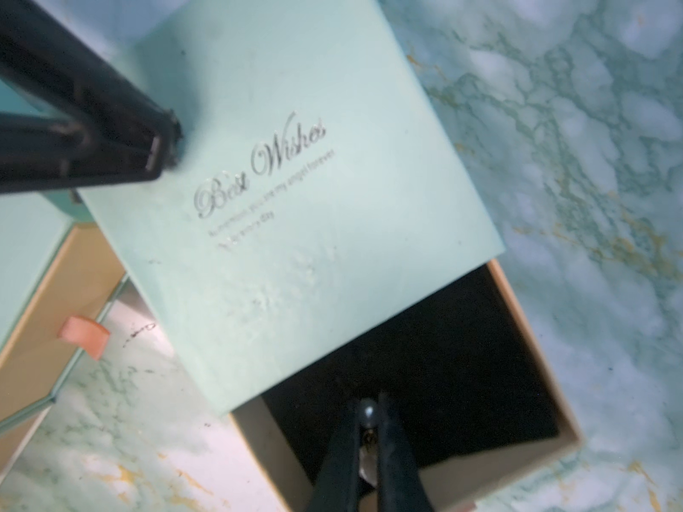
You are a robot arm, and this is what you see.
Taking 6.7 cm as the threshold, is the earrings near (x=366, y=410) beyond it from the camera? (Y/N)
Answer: Y
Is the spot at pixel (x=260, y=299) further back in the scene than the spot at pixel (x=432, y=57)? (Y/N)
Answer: N
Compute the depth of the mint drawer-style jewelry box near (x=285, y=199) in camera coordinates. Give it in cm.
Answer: roughly 7.7 cm
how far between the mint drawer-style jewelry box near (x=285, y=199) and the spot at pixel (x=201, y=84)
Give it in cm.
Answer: roughly 3.5 cm
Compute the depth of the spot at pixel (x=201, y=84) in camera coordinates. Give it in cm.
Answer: roughly 7.6 cm
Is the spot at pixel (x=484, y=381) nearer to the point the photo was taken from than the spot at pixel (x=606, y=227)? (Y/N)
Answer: Y
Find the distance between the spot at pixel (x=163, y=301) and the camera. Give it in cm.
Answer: roughly 8.3 cm
